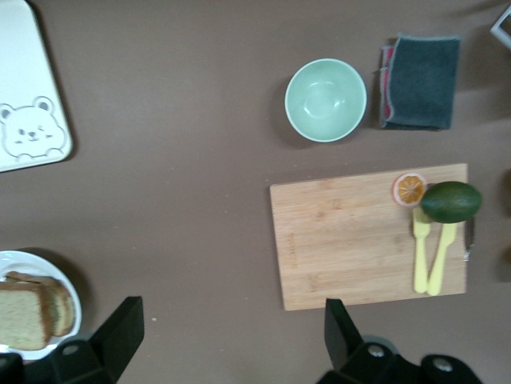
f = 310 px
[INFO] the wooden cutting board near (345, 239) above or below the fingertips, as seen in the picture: above
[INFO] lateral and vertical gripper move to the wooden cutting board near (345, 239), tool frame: 16.8 centimetres right, 6.5 centimetres down
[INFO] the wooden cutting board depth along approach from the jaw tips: 37.1 centimetres
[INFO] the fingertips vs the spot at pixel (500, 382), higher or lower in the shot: higher
